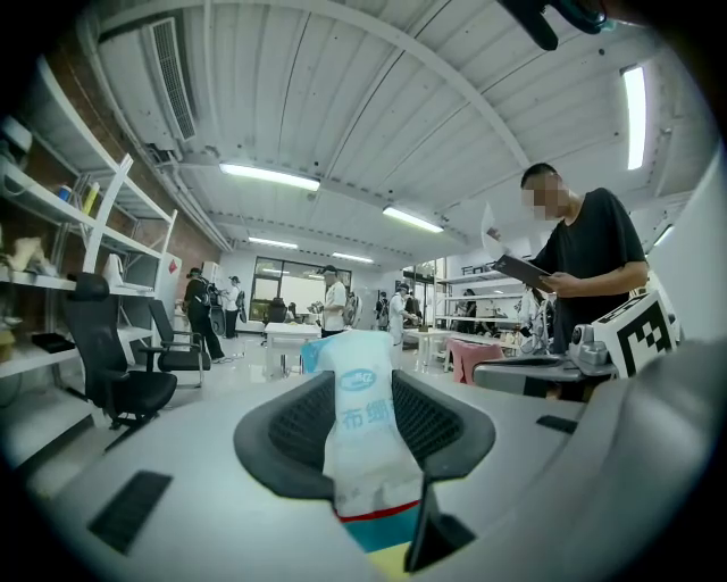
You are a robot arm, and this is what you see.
the surface at (304, 151) camera range: 6.2 ft
direct distance the surface at (464, 224)–the surface at (250, 173): 13.3 ft
lens-to-surface at (397, 231) distance: 13.5 ft
the surface at (435, 237) camera distance: 13.7 ft
range to the surface at (464, 224): 11.2 ft
Euclidean the surface at (304, 151)–the surface at (435, 237): 11.6 ft
range to the surface at (389, 174): 7.4 ft
the surface at (250, 173)/the surface at (223, 213) closer to camera: the surface at (250, 173)
